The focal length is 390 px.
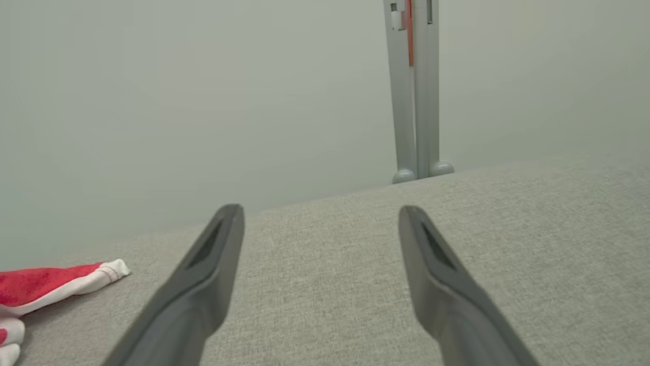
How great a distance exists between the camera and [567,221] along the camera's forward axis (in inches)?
10.26

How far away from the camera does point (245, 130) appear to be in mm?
626

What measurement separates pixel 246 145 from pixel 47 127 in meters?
0.309

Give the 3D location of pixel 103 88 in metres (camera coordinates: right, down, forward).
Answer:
(-0.331, -0.142, 0.572)

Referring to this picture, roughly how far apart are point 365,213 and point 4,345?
0.260 meters

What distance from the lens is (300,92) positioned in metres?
0.612

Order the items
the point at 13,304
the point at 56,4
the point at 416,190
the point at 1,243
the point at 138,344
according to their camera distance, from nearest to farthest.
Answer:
1. the point at 138,344
2. the point at 13,304
3. the point at 416,190
4. the point at 56,4
5. the point at 1,243

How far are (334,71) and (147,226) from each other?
41.8cm

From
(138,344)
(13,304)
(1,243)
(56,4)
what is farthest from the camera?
(1,243)

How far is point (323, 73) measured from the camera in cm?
60.4

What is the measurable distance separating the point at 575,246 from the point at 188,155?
21.68 inches

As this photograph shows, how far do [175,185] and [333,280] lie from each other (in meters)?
0.486

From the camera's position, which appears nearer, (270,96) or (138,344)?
(138,344)

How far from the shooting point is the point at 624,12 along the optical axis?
2.024ft

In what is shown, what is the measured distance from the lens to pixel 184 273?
0.263 ft

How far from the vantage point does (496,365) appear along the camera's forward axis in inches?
2.55

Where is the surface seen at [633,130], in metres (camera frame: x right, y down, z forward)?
(0.557, -0.094, 0.707)

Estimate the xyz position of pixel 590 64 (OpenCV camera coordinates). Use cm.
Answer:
(43.4, -19.4, 64.6)

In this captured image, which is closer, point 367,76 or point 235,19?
point 235,19

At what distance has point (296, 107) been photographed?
62.1 cm

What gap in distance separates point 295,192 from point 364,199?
1.142ft

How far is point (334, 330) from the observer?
0.204 m

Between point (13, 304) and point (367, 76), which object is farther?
point (367, 76)
